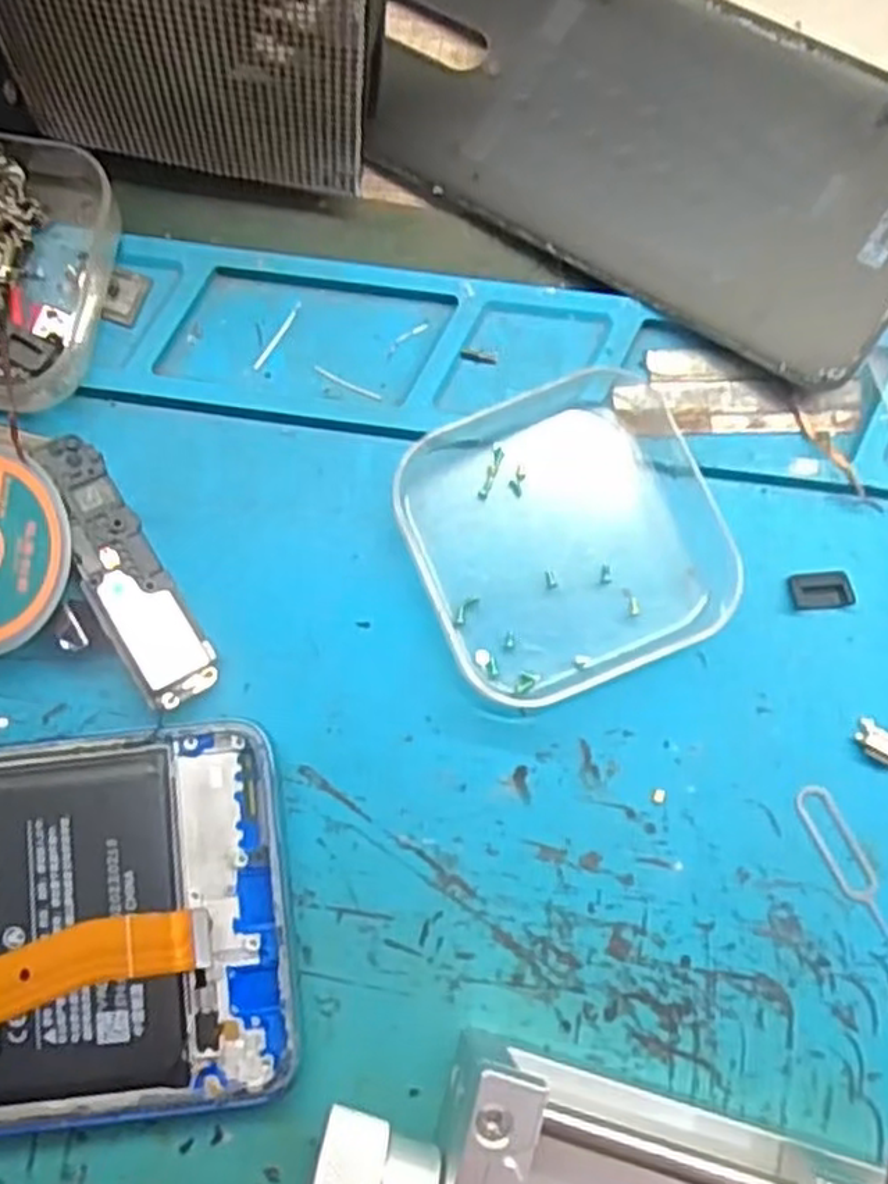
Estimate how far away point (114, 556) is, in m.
0.20
